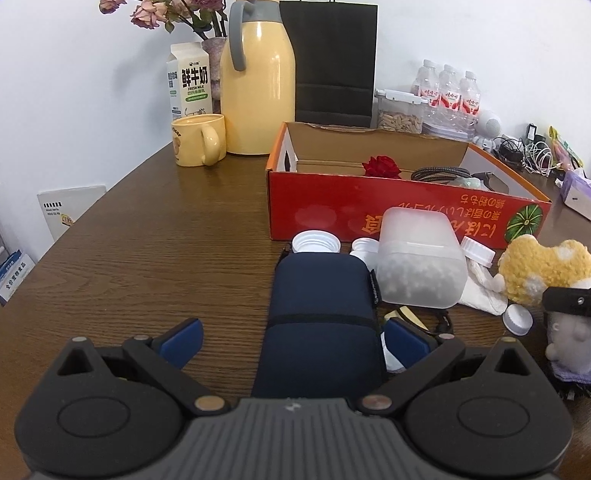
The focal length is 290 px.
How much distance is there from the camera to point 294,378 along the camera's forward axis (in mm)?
132

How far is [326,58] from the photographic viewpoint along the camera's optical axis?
514mm

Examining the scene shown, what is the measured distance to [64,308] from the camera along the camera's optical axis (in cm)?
18.7

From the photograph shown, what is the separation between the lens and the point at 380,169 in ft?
1.237

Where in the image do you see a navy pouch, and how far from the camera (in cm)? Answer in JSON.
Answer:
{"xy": [319, 300], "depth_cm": 17.1}

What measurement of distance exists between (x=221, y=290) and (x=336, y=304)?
0.319 feet

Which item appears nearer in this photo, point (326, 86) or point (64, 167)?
point (326, 86)

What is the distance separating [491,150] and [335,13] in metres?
0.557

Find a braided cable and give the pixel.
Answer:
[438, 174]

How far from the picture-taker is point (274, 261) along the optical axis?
0.250 meters

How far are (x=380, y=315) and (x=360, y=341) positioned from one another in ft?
0.180

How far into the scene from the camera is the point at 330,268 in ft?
0.643

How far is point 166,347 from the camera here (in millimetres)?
97

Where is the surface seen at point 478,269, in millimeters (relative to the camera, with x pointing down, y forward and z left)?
(25, 217, -165)

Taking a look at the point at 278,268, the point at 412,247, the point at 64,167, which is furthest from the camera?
the point at 64,167

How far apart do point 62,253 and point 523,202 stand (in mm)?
520

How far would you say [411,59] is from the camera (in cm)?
57.9

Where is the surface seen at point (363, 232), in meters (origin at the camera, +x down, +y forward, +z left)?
(-0.007, 0.262, -0.064)

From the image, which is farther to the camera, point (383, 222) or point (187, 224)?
point (187, 224)
